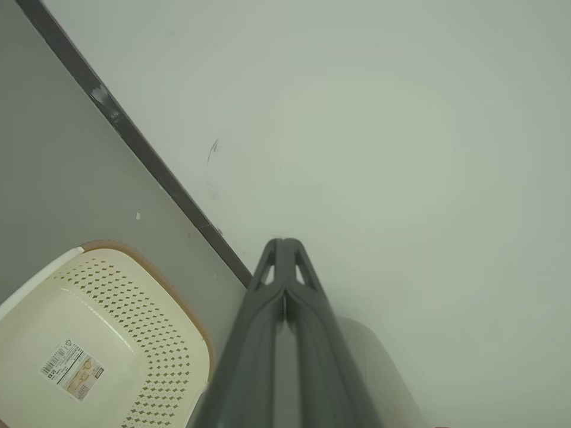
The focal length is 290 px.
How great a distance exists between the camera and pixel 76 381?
0.425 m

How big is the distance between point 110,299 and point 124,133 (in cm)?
36.1

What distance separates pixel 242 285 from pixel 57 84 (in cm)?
64.0

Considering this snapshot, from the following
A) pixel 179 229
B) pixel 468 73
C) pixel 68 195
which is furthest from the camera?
pixel 179 229

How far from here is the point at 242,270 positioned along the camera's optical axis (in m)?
0.826

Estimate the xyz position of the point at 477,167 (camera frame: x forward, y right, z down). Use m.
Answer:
(0.521, 0.354, -0.086)

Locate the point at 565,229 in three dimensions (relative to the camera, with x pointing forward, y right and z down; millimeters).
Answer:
(544, 552, 31)

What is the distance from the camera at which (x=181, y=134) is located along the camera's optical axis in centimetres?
61.3

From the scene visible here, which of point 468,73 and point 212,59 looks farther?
point 212,59

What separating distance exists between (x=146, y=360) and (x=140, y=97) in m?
0.503

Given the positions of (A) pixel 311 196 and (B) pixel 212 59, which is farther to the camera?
(A) pixel 311 196

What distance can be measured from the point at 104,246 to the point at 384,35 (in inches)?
20.17

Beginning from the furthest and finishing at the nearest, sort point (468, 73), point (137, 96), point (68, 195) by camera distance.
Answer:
point (137, 96)
point (68, 195)
point (468, 73)

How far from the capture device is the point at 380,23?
0.430 metres

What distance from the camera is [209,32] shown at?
0.486m

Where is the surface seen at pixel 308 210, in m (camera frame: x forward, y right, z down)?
(0.664, 0.053, -0.009)

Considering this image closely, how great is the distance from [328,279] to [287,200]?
265 millimetres

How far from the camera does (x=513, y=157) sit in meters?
0.494

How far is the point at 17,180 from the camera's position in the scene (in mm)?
437

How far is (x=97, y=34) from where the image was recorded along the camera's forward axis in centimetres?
52.1

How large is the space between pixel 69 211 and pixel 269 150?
1.240 ft

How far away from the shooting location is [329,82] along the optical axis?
1.628 ft

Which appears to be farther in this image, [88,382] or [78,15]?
[78,15]
